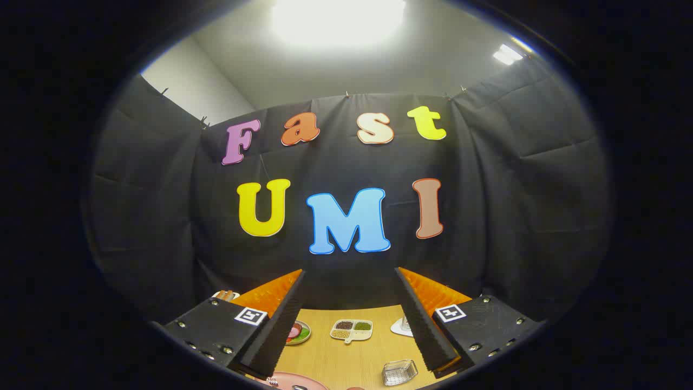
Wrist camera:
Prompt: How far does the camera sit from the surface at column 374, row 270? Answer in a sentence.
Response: The camera sees the surface at column 374, row 270 at a depth of 72.8 cm.

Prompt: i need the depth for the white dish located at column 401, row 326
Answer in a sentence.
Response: In camera coordinates, the white dish located at column 401, row 326 has a depth of 50.0 cm.

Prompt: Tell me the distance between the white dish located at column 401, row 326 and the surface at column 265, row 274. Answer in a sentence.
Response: The straight-line distance between the white dish located at column 401, row 326 and the surface at column 265, row 274 is 67.8 cm.

